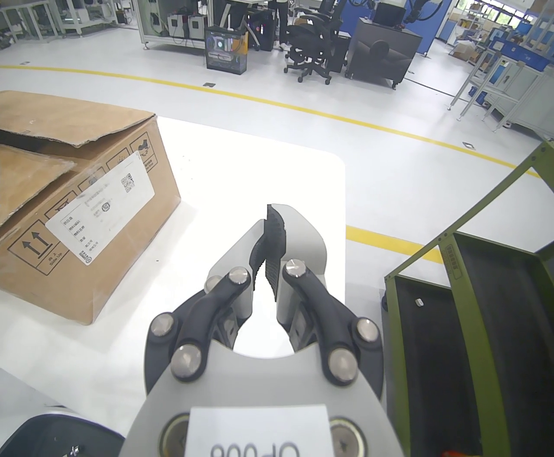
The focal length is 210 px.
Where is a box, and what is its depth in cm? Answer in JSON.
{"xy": [87, 208], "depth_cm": 20.7}
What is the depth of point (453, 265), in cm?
59.0
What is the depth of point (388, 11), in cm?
230.5
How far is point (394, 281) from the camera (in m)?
0.890
